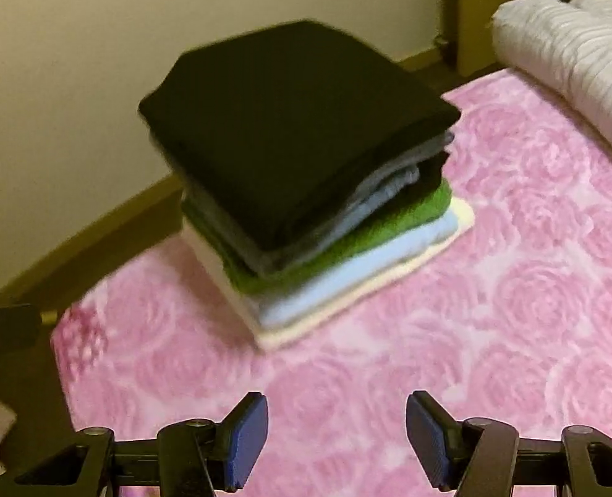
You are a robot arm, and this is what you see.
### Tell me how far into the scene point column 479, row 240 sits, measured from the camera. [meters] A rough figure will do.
~0.59 m

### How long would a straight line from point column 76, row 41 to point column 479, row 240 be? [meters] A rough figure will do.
~1.13 m

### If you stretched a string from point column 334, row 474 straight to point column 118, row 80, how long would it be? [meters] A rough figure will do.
~1.22 m

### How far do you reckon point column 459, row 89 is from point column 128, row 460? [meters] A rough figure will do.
~0.86 m

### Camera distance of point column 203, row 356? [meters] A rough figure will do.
~0.53 m

